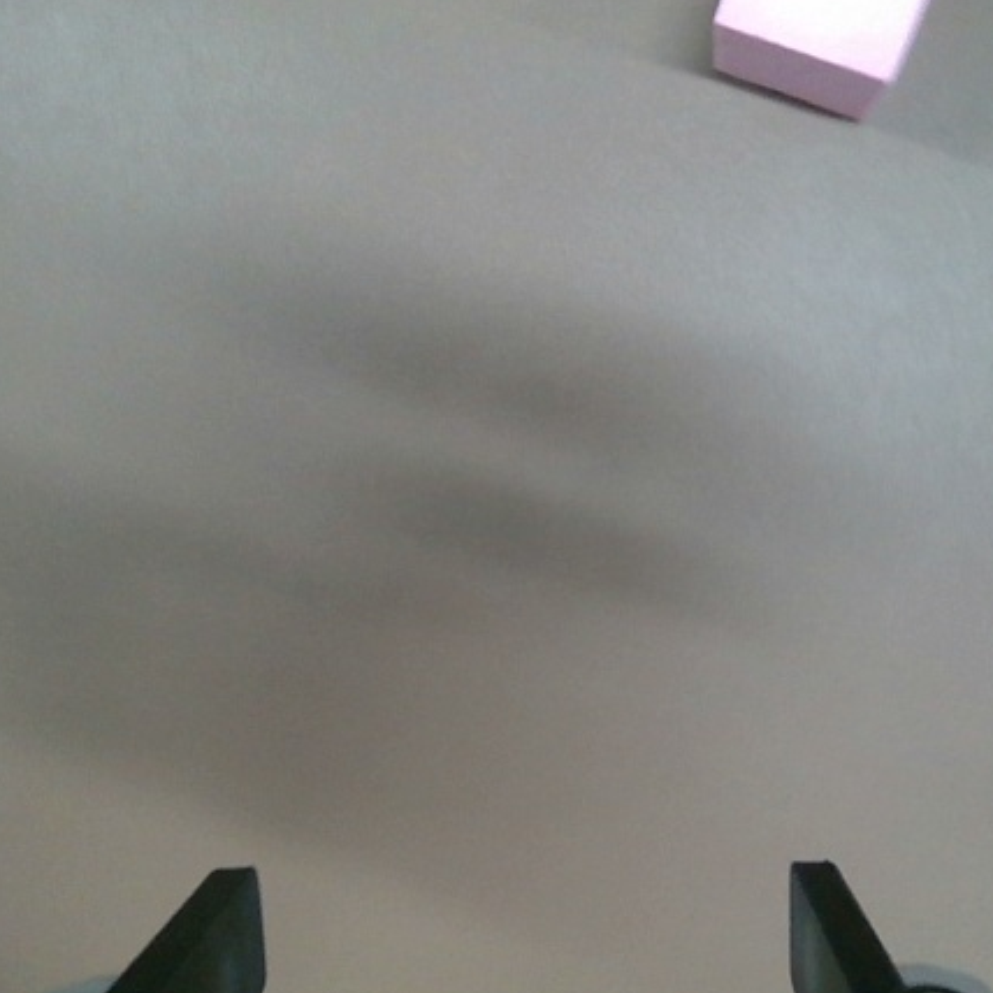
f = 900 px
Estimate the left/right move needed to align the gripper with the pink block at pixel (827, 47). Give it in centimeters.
Right 9 centimeters.
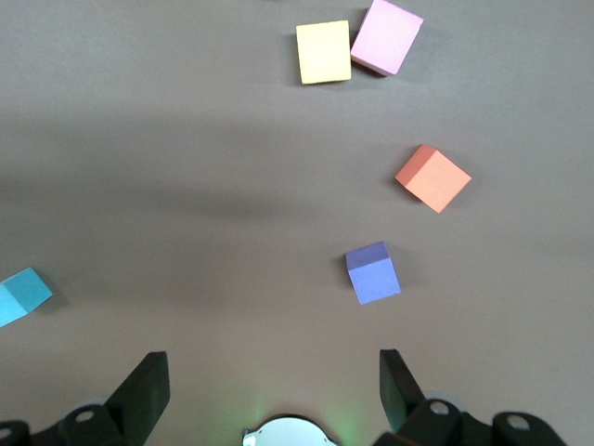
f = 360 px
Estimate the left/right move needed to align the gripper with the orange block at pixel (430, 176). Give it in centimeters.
Right 18 centimeters.
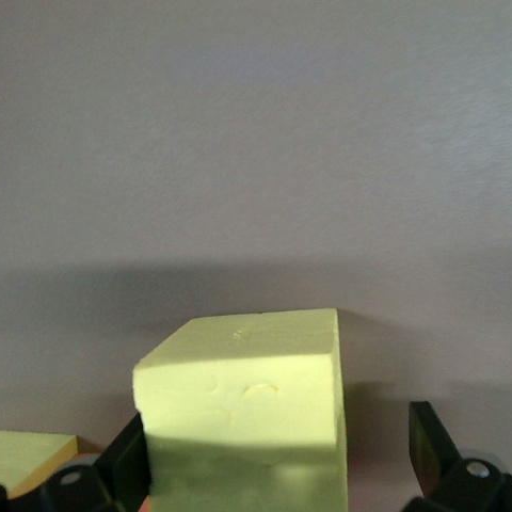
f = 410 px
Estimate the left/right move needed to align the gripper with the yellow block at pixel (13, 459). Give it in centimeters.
Left 12 centimeters.
